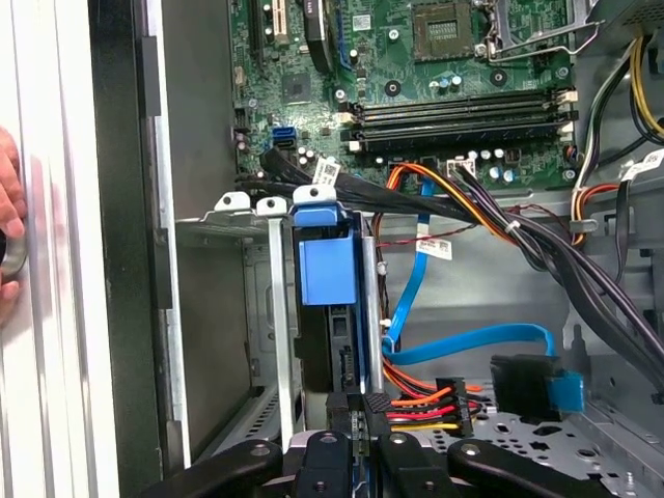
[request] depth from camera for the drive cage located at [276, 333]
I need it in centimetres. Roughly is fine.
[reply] 17
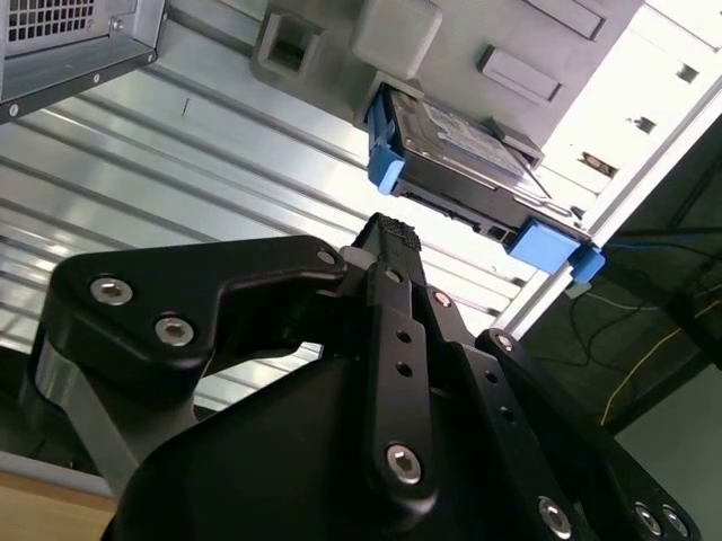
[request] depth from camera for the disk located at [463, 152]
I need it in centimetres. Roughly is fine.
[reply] 22
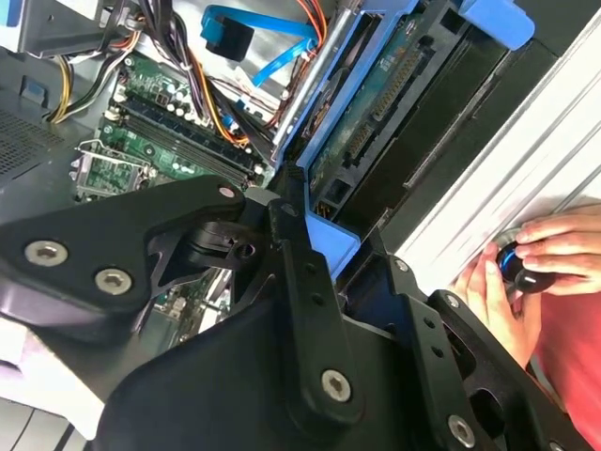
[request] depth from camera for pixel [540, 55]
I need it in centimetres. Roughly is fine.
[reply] 19
